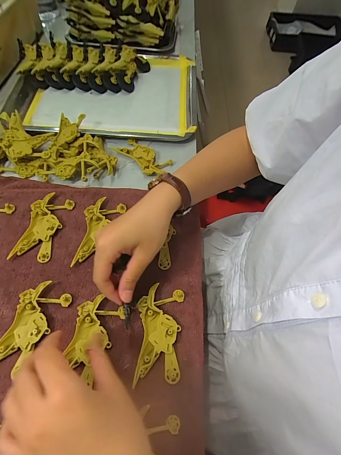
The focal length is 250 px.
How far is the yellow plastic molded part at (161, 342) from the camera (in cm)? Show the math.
Opposite edges: (176, 289), (171, 384)
Actual size ~ 10.7 cm
Size in the image = sqrt((176 - 171)**2 + (384 - 289)**2) = 95 px
Distance = focal length * actual size / size in the image = 250 * 10.7 / 95 = 28.2 cm
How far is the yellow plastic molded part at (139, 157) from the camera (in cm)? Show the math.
Opposite edges: (117, 147), (161, 173)
Actual size ~ 8.6 cm
Size in the image = sqrt((161 - 117)**2 + (173 - 147)**2) = 51 px
Distance = focal length * actual size / size in the image = 250 * 8.6 / 51 = 42.2 cm
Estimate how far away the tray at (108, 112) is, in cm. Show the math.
Opposite edges: (24, 116), (197, 116)
Actual size ~ 35.0 cm
Size in the image = 197 - 24 = 173 px
Distance = focal length * actual size / size in the image = 250 * 35.0 / 173 = 50.6 cm
